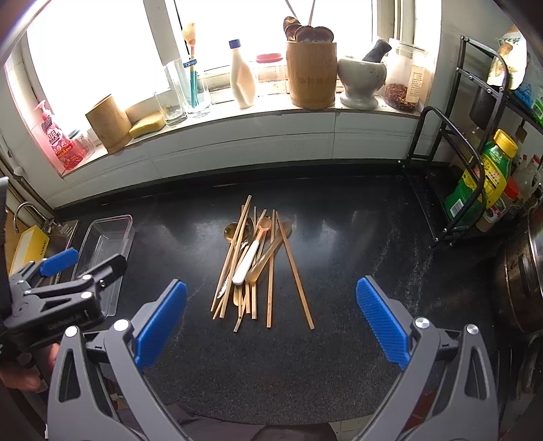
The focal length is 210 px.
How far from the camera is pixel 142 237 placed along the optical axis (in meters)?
0.457

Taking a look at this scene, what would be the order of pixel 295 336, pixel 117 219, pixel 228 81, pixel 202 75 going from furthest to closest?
1. pixel 117 219
2. pixel 228 81
3. pixel 202 75
4. pixel 295 336

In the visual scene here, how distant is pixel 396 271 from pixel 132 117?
2.353 feet

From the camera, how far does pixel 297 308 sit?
333 millimetres

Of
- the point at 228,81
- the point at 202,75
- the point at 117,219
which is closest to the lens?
the point at 202,75

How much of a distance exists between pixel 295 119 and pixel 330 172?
0.160 m

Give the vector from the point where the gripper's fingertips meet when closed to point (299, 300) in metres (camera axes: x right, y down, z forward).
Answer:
(0.045, 0.097, 0.211)

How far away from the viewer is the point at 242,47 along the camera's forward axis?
0.945 feet

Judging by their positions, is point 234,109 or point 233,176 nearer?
point 234,109

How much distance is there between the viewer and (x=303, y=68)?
294 millimetres

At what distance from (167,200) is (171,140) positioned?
0.173m

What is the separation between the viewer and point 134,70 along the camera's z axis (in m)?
0.332

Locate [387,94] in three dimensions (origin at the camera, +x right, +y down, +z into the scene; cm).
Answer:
(26.1, -29.2, 35.3)

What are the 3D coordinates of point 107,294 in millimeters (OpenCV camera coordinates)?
(-406, 177, 371)

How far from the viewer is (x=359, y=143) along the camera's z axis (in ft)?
1.395

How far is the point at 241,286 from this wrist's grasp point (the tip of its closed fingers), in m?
0.248

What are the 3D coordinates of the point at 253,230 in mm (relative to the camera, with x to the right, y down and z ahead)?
(-38, 15, 415)

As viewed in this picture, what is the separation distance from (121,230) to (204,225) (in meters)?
0.267

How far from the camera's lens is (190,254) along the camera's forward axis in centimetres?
41.5

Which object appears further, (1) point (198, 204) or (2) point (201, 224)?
(1) point (198, 204)

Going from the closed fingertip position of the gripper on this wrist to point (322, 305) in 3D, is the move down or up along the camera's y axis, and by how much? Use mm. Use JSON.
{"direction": "down", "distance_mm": 105}

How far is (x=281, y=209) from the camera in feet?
1.492

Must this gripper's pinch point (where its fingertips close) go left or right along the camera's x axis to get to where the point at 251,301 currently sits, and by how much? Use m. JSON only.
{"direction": "left", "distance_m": 0.038}

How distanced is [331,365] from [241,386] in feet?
0.499

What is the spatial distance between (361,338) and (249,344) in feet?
0.621

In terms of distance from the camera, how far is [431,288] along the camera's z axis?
30.8 centimetres

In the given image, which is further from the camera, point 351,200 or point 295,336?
point 351,200
